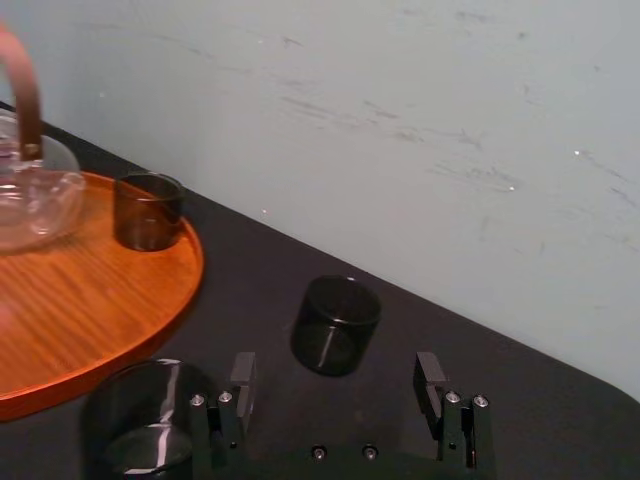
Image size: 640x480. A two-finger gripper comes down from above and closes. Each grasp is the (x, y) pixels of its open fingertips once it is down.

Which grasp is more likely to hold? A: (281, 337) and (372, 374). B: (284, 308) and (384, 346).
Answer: B

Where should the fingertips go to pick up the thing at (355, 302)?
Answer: [[289, 306], [382, 342]]

